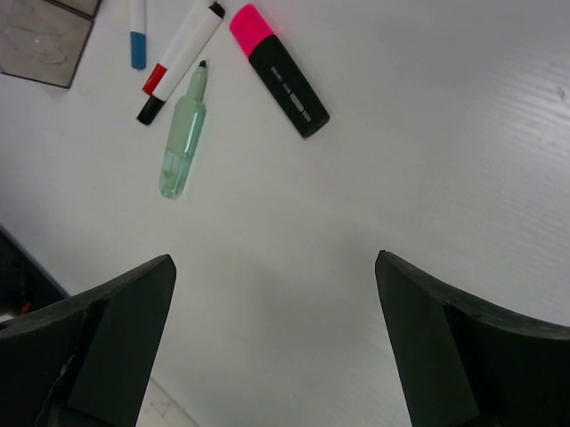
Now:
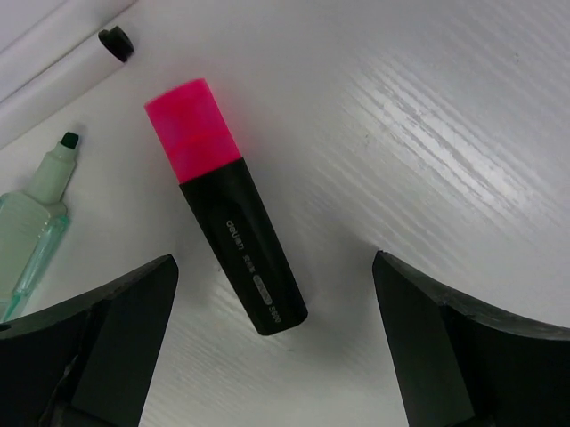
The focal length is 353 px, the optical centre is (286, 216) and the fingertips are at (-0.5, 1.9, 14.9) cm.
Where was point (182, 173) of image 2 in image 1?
[247, 51]
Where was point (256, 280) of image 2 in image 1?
[292, 97]
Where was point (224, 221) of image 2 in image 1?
[270, 68]
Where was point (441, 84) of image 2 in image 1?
out of view
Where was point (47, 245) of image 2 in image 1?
[196, 124]
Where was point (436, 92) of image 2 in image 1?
out of view
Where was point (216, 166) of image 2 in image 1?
[260, 40]
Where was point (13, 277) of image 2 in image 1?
[182, 142]
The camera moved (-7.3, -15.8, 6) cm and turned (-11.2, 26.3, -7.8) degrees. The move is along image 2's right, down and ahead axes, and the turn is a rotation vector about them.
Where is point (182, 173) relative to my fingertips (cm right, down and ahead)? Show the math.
Same point in image 1: (247, 51)
Lens distortion: small
With the camera's turn undone = (247, 51) rotated by (11.2, -26.3, 7.8) degrees = (79, -102)
Shift in y = -102 − 173 = -275 px
Pixels from centre = -102 − 216 = -318 px
Depth = (focal length × move down − pixels from centre × move ahead) ÷ shift = (353 × (-15.8) − (-318) × 6) ÷ (-275) = (-5577.4 − (-1908)) ÷ (-275) = -3669.4 ÷ (-275) = 13.3 cm
Right of the camera = (x − centre x) × depth ÷ focal length = (182 − 286) × 13.3 ÷ 353 = -3.9 cm
Down from the camera = (y − centre y) × depth ÷ focal length = (173 − 216) × 13.3 ÷ 353 = -1.6 cm
Offset = (right, down, depth) − fingertips = (-3.9, -1.6, 13.3) − (-0.5, 1.9, 14.9) = (-3.4, -3.5, -1.6) cm
Between the fingers? no
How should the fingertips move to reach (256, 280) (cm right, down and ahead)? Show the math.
Same point in image 1: (292, 97)
Lens distortion: small
With the camera's turn undone = (292, 97) rotated by (11.2, -26.3, 7.8) degrees = (137, -14)
Shift in y = -14 − 280 = -294 px
Pixels from centre = -14 − 216 = -230 px
Depth = (focal length × move down − pixels from centre × move ahead) ÷ shift = (353 × (-15.8) − (-230) × 6) ÷ (-294) = (-5577.4 − (-1380)) ÷ (-294) = -4197.4 ÷ (-294) = 14.3 cm
Right of the camera = (x − centre x) × depth ÷ focal length = (256 − 286) × 14.3 ÷ 353 = -1.2 cm
Down from the camera = (y − centre y) × depth ÷ focal length = (280 − 216) × 14.3 ÷ 353 = 2.6 cm
Offset = (right, down, depth) − fingertips = (-1.2, 2.6, 14.3) − (-0.5, 1.9, 14.9) = (-0.7, 0.7, -0.6) cm
Between the fingers? yes
